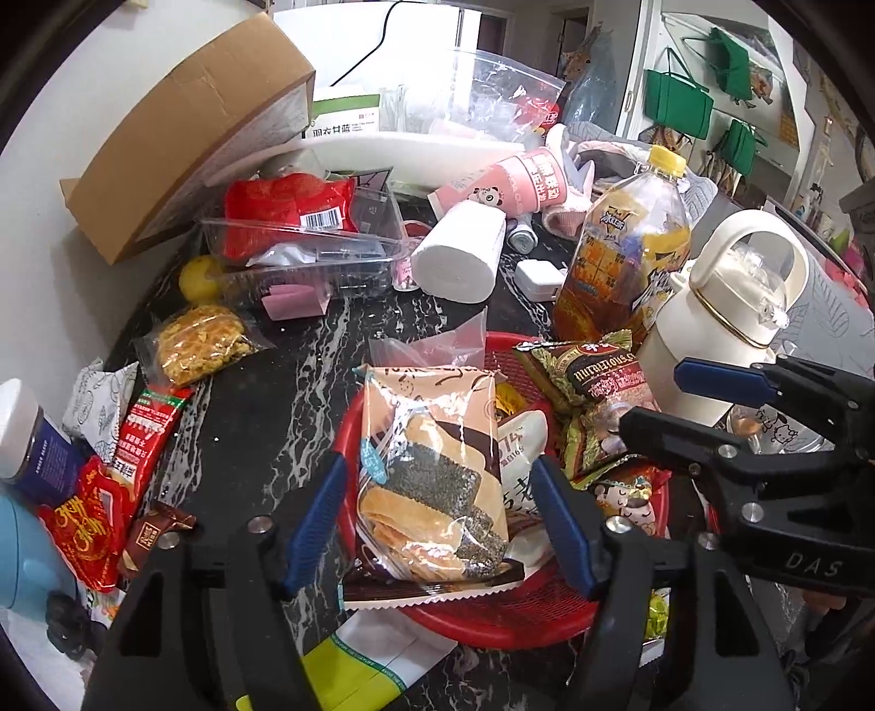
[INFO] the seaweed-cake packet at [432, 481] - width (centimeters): 5.2
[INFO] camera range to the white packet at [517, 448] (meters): 0.144
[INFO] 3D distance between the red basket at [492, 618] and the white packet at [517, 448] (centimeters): 7.7
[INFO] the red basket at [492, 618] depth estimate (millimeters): 112
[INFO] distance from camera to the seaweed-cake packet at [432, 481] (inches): 4.6
